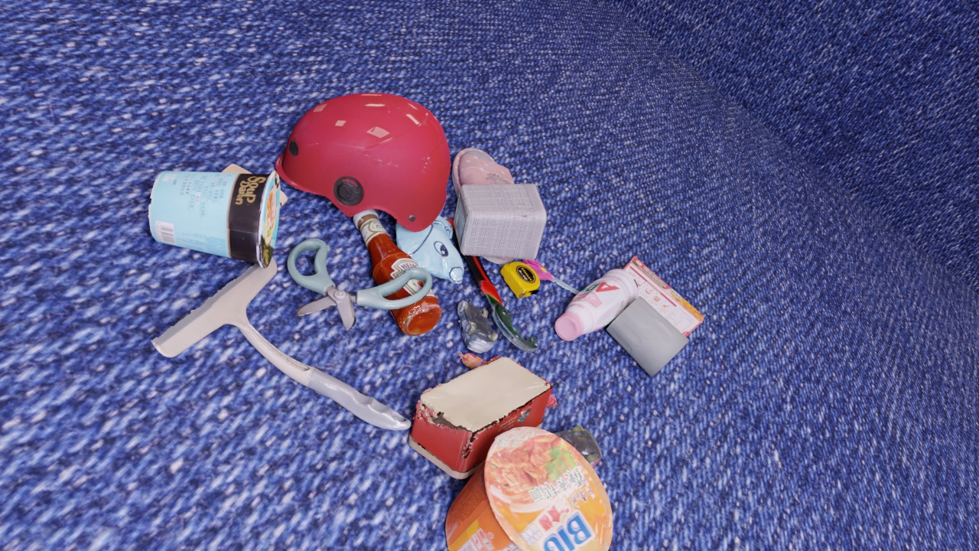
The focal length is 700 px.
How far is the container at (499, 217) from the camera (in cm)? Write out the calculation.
Edge pixels: (454, 220), (546, 220)
Actual size ≈ 13.6 cm
Apparent size = 546 - 454 = 92 px
Depth = focal length × actual size / apparent size = 700 × 13.6 / 92 = 103.5 cm
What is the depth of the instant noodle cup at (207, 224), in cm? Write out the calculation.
Edge pixels: (148, 214), (279, 214)
Actual size ≈ 14.5 cm
Apparent size = 279 - 148 = 131 px
Depth = focal length × actual size / apparent size = 700 × 14.5 / 131 = 77.5 cm
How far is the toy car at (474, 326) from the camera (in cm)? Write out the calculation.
Edge pixels: (463, 300), (487, 351)
Actual size ≈ 7.5 cm
Apparent size = √((487 - 463)² + (351 - 300)²) = 56 px
Depth = focal length × actual size / apparent size = 700 × 7.5 / 56 = 93.8 cm
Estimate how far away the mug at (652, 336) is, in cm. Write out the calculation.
Edge pixels: (622, 311), (670, 360)
Actual size ≈ 11.0 cm
Apparent size = √((670 - 622)² + (360 - 311)²) = 69 px
Depth = focal length × actual size / apparent size = 700 × 11.0 / 69 = 111.6 cm
